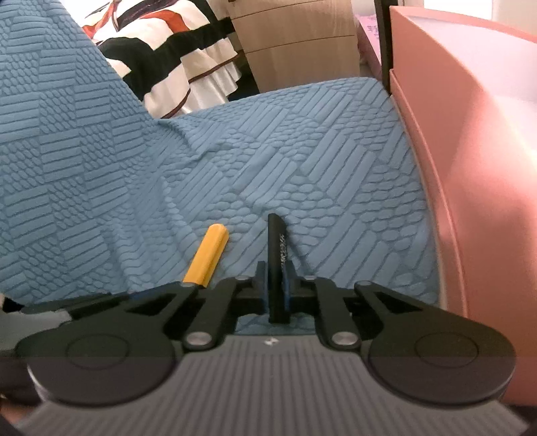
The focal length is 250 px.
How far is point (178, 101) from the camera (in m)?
0.49
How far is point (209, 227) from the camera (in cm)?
21.9
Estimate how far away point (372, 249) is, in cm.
17.6
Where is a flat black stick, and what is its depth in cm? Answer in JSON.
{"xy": [276, 241], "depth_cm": 16.9}
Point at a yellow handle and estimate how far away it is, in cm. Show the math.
Position in the image: (208, 254)
Opposite edges: (197, 250), (219, 261)
Size in pixels = √((219 − 197)² + (261 − 250)²) = 25 px
Actual size ≈ 2.1 cm
Distance from the camera = focal length × actual size / size in pixels = 250 × 2.1 / 25 = 21.0 cm
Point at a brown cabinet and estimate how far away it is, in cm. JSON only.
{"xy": [295, 40], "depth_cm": 71.4}
